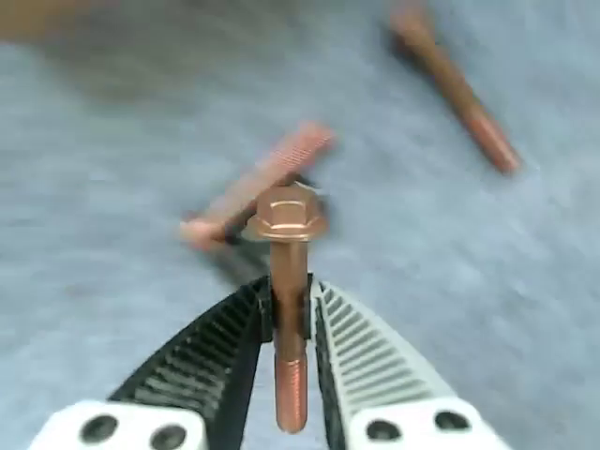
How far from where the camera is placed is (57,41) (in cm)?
15.4

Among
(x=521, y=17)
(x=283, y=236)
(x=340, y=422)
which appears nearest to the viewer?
(x=340, y=422)

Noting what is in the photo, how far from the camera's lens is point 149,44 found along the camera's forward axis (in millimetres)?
155

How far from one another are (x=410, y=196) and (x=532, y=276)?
0.068 m

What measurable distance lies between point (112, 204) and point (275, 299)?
9.0cm

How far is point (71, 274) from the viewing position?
0.586 feet

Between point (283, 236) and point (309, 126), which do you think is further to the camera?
point (309, 126)

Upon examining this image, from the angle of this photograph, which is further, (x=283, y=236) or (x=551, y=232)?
(x=551, y=232)

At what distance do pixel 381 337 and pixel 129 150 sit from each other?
0.121 meters

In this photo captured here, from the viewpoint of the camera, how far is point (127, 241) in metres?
0.176

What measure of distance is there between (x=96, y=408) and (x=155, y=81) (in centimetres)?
12.2

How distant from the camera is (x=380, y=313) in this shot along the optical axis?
19.1cm

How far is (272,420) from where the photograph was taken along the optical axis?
0.203m

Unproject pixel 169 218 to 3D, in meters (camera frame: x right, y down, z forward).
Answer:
(-0.050, 0.000, 0.174)

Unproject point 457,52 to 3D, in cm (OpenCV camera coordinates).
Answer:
(6.2, -6.3, 16.1)

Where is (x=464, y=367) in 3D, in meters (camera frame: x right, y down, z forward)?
(0.080, 0.069, 0.200)

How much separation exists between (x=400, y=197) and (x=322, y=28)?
7.2 cm

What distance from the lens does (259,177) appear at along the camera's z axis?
17.2 centimetres

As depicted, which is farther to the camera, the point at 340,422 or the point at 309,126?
the point at 309,126

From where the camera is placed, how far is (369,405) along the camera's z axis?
7.9 centimetres

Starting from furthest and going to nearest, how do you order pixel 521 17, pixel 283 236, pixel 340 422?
pixel 521 17
pixel 283 236
pixel 340 422

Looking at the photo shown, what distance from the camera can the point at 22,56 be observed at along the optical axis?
0.508 ft

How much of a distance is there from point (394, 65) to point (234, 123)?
0.212 feet
